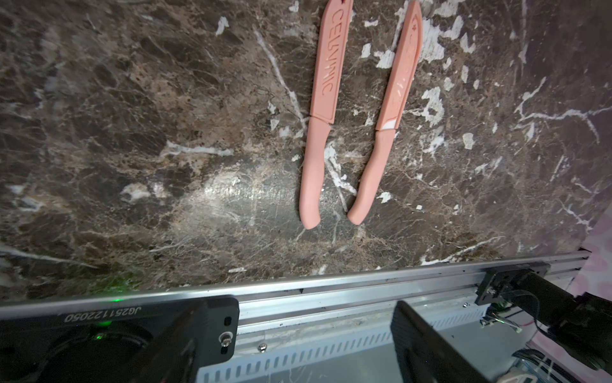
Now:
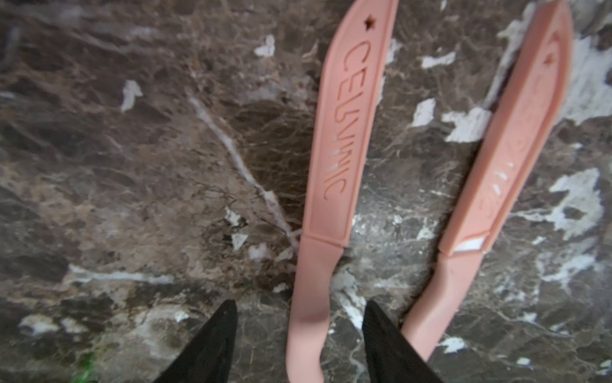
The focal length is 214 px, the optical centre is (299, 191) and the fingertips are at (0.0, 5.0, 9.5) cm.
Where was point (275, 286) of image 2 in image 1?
[293, 157]
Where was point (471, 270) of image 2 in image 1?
[391, 140]
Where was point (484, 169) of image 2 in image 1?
[392, 81]
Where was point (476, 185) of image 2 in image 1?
[390, 90]
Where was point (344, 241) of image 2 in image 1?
[331, 121]
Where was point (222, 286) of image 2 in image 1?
[262, 157]
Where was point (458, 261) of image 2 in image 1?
[384, 134]
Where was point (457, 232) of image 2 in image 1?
[383, 116]
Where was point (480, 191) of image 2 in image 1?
[392, 93]
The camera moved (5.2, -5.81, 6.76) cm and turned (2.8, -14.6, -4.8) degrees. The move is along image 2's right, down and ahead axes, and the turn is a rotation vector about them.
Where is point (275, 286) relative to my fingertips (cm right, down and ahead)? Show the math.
Same point in image 1: (293, 157)
Lens distortion: small, but non-square pixels can throw off triangulation
Depth by eye ≈ 10.1 cm
Right of the camera ≈ -1.1 cm
Down from the camera ≈ 4.2 cm
From the fingertips = (right, down, depth) - fingertips = (-1.1, 4.2, 10.1) - (0.0, 5.0, 9.5) = (-1.1, -0.8, 0.6) cm
Between the fingers? maybe
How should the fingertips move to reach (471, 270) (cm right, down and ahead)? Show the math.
Same point in image 1: (391, 140)
Lens distortion: small, but non-square pixels can throw off triangulation
Depth by eye ≈ 9.6 cm
Right of the camera ≈ 7.8 cm
Down from the camera ≈ 3.3 cm
From the fingertips = (right, down, depth) - fingertips = (7.8, 3.3, 9.6) - (0.0, 5.0, 9.5) = (7.8, -1.7, 0.1) cm
Between the fingers? no
